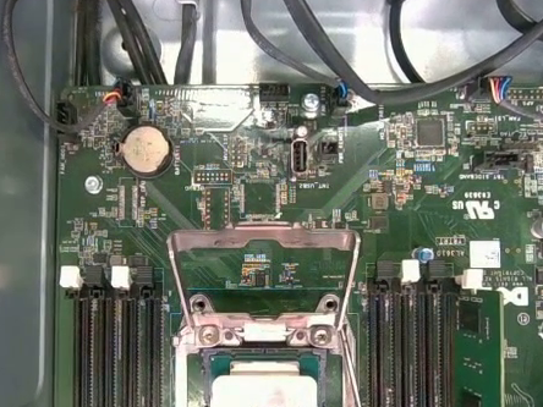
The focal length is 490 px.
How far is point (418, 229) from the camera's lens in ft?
0.686

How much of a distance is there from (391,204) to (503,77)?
65mm

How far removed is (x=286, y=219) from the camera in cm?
20.8

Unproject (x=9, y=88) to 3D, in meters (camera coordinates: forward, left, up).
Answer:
(0.176, 0.096, 0.042)

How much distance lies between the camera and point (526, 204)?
8.32 inches

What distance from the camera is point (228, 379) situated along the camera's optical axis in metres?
0.191

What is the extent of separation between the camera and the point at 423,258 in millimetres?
201

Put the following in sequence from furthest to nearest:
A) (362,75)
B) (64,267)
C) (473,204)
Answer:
1. (362,75)
2. (473,204)
3. (64,267)

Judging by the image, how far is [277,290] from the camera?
0.204m

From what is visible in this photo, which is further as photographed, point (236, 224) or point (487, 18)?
point (487, 18)

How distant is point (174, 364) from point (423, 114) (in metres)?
0.152

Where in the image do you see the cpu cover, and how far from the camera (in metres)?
(265,236), 0.205 metres

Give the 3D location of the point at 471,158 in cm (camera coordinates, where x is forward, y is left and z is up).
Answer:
(21.4, -8.6, 1.9)

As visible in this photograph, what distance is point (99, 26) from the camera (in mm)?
234

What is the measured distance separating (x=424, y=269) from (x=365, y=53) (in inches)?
4.10

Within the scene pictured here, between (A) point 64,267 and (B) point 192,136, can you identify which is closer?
(A) point 64,267

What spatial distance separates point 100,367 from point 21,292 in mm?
45

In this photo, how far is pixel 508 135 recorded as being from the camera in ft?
0.707
